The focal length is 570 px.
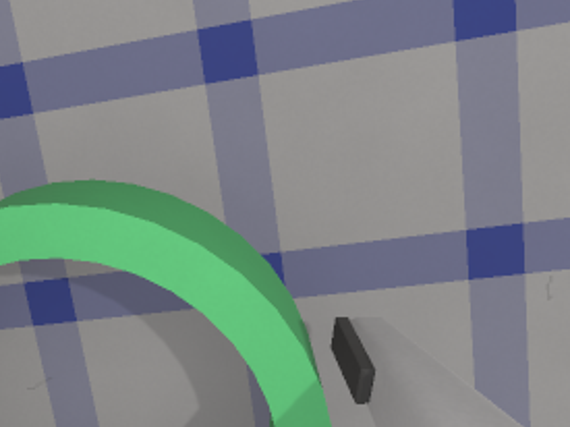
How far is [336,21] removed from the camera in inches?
4.31

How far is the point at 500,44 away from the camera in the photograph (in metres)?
0.113

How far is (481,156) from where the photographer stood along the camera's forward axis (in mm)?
117

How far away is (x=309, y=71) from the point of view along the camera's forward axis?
11.1 cm

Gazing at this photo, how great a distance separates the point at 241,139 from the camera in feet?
0.370

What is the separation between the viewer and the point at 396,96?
0.113 m

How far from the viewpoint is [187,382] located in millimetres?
124
